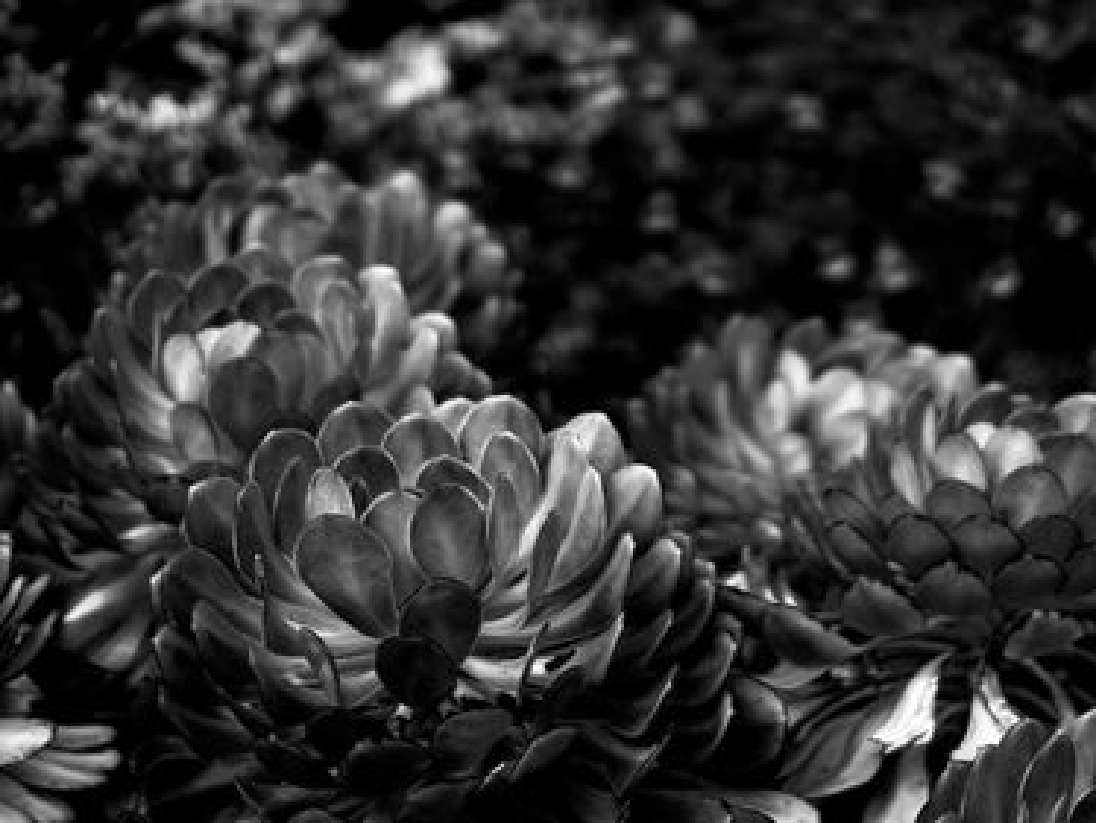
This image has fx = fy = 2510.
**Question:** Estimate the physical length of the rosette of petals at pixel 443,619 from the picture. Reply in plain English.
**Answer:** My estimate is 164 mm.

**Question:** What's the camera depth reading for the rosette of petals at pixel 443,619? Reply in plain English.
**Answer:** Roughly 693 mm.

